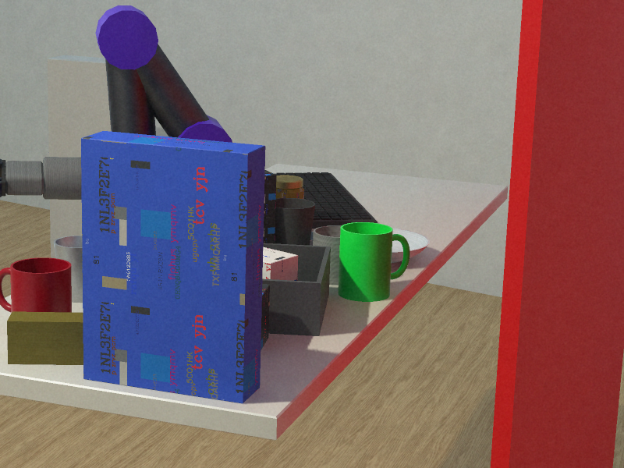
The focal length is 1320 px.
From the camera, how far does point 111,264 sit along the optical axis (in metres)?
1.564

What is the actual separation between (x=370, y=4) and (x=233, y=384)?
12.352 ft

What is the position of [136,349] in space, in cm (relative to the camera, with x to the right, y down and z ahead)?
(-20.9, 13.8, 157.9)

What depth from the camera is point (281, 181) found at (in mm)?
2325

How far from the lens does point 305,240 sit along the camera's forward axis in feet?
6.843

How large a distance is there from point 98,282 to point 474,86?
3561 millimetres

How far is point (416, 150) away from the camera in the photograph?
203.03 inches

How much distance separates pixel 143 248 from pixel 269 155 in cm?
400.1

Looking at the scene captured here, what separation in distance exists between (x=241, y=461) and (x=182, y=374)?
2.002m

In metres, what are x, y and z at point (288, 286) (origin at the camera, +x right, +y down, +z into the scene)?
(-0.031, 0.071, 1.787)

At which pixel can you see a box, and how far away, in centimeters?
[172, 264], 153.8 centimeters

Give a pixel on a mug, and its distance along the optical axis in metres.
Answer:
[368, 261], 1.949 metres

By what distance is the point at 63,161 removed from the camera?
2041mm

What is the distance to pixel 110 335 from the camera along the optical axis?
1.586 meters

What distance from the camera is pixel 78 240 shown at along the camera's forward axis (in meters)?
1.952

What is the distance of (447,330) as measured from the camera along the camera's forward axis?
4.665m

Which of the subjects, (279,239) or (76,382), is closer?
(76,382)

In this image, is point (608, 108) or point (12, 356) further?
point (608, 108)
